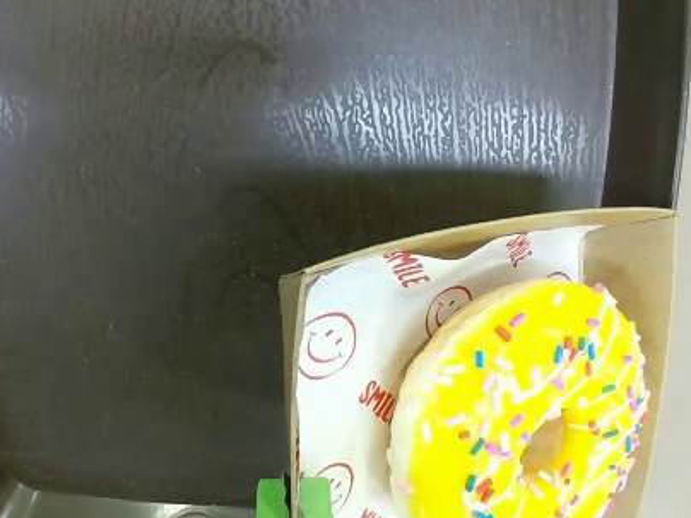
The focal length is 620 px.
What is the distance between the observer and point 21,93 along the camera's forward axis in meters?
0.201

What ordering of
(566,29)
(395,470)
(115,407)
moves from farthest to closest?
(115,407)
(566,29)
(395,470)

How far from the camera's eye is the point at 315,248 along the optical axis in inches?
8.80

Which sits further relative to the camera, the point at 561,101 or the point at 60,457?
the point at 60,457

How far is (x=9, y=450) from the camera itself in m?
0.238

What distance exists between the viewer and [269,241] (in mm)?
222

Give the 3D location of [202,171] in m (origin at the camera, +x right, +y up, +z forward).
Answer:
(-0.050, 0.031, 0.214)

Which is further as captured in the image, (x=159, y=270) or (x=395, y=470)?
(x=159, y=270)

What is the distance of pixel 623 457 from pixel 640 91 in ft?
0.426

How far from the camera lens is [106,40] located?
0.653 ft

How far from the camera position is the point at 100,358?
22.9 cm

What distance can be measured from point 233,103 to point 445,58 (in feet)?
0.247

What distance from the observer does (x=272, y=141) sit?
0.212 metres

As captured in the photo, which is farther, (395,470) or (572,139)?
(572,139)

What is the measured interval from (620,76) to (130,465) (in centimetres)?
25.4

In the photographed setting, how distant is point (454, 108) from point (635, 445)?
0.131 m

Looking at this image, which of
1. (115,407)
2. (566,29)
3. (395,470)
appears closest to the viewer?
(395,470)

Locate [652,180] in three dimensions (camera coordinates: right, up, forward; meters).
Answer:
(0.112, 0.031, 0.207)

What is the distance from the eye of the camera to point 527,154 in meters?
0.220

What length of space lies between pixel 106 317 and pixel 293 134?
99 millimetres

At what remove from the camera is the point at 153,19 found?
0.199 metres

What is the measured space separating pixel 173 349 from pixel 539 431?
13.8 cm

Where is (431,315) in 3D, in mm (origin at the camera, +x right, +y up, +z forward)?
(22, -14, 153)
